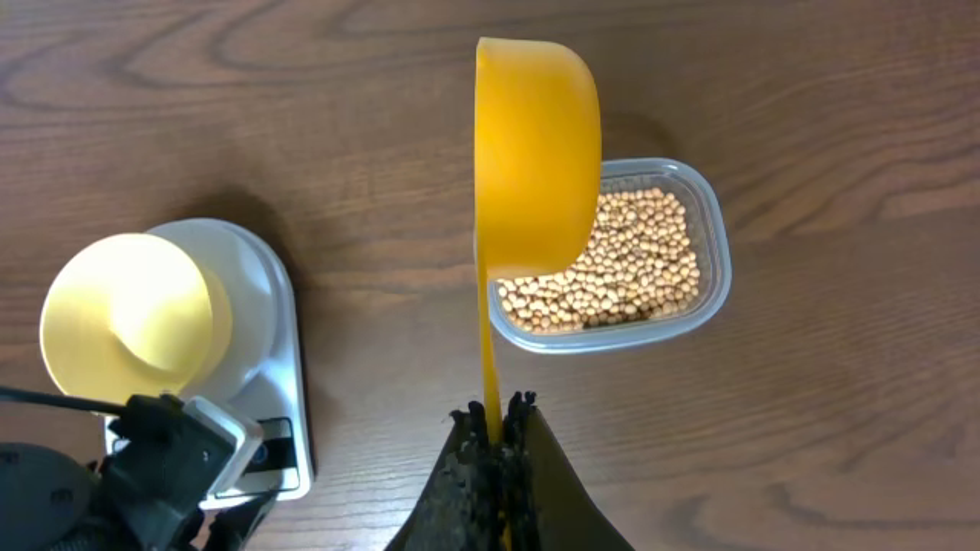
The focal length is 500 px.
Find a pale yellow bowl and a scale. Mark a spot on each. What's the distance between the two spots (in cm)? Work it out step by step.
Pale yellow bowl: at (132, 312), depth ≈ 36.4 cm
Scale: at (270, 291), depth ≈ 36.7 cm
Gap in the image plane ≈ 10.3 cm
Depth gap = 36.7 - 36.4 = 0.3 cm
Straight-line distance = √(gap in the image plane² + depth gap²) = √(10.3² + 0.3²) = 10.3 cm
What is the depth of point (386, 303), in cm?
39.8
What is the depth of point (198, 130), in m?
0.43
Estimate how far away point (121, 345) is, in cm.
36.3
